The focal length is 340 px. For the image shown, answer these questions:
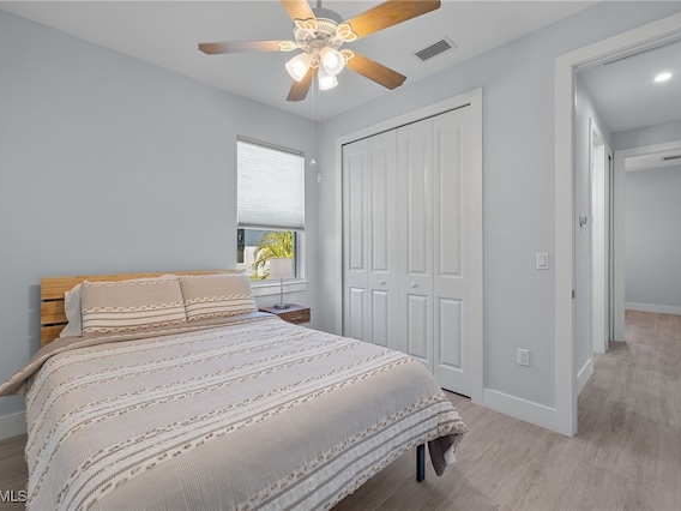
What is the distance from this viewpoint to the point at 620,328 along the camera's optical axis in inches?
172

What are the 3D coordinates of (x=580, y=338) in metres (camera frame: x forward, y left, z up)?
(2.99, -2.07, -0.72)

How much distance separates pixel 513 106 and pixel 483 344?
1.82 meters

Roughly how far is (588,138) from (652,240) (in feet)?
15.0

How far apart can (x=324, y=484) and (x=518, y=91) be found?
9.06ft

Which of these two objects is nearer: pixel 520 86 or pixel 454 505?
pixel 454 505

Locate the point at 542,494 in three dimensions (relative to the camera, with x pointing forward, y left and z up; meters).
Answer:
(1.73, -1.01, -1.20)

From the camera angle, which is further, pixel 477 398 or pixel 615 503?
pixel 477 398

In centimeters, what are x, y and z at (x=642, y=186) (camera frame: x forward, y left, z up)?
(625, -539, 124)

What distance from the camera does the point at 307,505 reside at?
115 centimetres

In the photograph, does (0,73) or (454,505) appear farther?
(0,73)

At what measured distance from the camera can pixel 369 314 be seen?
11.8ft

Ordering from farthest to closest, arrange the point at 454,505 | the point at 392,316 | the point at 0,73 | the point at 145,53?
the point at 392,316 → the point at 145,53 → the point at 0,73 → the point at 454,505

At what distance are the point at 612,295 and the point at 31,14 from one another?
20.5 ft

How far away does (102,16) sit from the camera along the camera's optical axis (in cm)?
220

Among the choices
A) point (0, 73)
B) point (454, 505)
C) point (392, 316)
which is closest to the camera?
point (454, 505)

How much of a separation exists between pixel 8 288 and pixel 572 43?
13.4 ft

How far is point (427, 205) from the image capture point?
3059 mm

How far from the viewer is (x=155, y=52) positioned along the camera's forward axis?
103 inches

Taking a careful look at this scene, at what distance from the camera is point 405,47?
2589 mm

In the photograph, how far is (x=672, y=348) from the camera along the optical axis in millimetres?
4104

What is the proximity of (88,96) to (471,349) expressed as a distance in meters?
3.56

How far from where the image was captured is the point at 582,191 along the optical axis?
109 inches
